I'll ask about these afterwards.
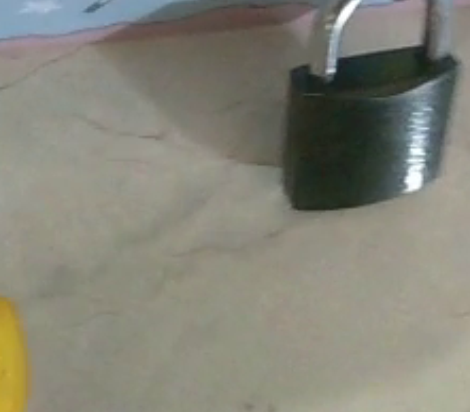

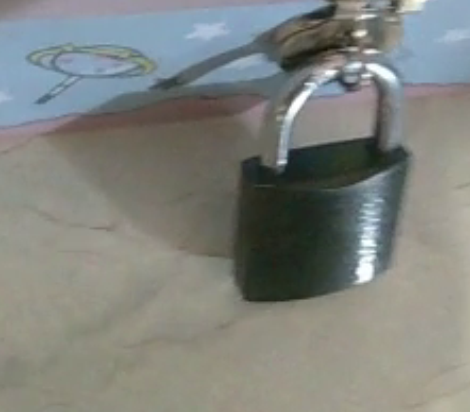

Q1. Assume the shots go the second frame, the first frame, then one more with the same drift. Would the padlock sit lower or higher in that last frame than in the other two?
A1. higher

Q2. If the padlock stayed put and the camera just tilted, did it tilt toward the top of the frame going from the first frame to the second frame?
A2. yes

